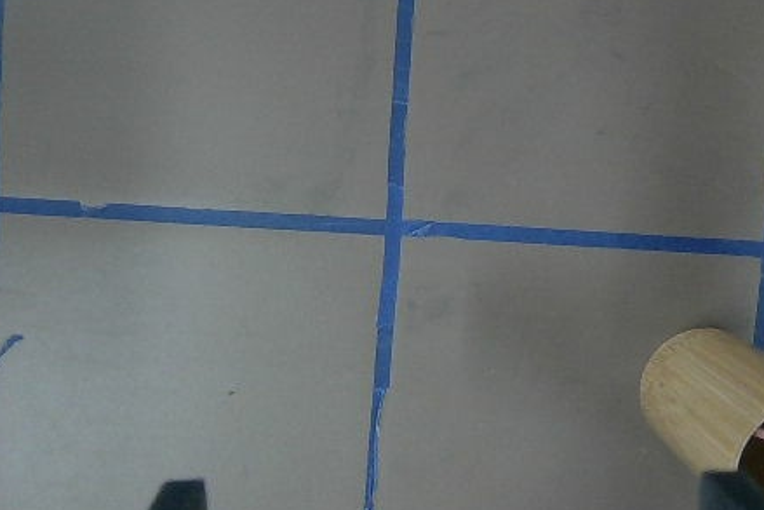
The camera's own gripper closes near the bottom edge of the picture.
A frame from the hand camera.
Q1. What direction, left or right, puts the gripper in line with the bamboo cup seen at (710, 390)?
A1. right

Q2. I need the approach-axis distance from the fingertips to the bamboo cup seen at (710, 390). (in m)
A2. approximately 0.267 m

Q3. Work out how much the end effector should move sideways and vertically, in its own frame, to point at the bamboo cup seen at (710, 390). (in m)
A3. 0.160 m to the right, 0.069 m down

